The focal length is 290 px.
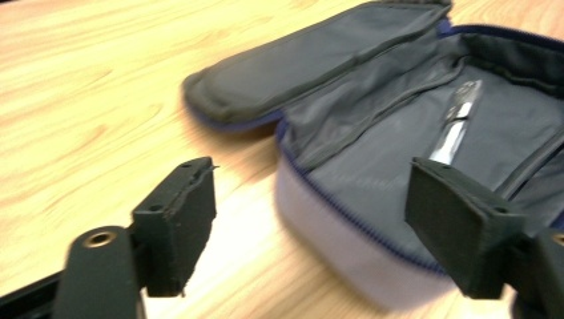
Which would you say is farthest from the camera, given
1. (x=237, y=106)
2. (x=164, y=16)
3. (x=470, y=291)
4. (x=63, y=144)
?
(x=164, y=16)

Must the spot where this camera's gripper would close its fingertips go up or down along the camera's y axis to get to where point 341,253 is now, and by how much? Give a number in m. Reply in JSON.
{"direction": "down", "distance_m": 0.034}

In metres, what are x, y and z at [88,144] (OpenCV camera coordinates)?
(-0.131, -0.011, 0.193)

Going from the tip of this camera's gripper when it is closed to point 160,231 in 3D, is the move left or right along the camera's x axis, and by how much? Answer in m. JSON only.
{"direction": "left", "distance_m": 0.038}

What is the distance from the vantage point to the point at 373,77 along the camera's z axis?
0.200 meters

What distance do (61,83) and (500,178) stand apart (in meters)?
0.318

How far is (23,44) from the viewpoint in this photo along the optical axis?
0.261 m

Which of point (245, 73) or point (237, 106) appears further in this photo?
point (245, 73)

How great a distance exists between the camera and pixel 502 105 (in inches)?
8.26

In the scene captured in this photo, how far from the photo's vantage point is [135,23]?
28.9cm

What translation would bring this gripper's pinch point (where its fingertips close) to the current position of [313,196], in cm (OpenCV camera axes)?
(0.4, 0.9, 1.5)

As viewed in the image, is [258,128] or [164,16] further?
[164,16]

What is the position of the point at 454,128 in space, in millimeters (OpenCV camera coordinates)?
(118, -22, 196)

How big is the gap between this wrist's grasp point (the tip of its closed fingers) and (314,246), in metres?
0.050

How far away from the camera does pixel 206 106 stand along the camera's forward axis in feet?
0.602

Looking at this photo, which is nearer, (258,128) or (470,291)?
(470,291)

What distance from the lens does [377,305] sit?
0.139 metres

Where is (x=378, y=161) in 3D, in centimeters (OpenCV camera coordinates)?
(5.9, 0.1, 17.8)

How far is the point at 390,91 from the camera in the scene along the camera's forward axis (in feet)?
0.697

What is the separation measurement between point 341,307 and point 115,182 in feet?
0.484

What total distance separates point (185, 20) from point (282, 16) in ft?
0.328

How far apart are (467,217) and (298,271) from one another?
0.316 feet

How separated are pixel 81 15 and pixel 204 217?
322 millimetres

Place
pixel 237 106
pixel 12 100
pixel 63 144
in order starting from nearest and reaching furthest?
pixel 237 106
pixel 63 144
pixel 12 100

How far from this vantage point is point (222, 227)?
0.160 metres

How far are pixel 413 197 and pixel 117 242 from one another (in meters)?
0.086

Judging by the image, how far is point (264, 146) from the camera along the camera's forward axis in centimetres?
19.6
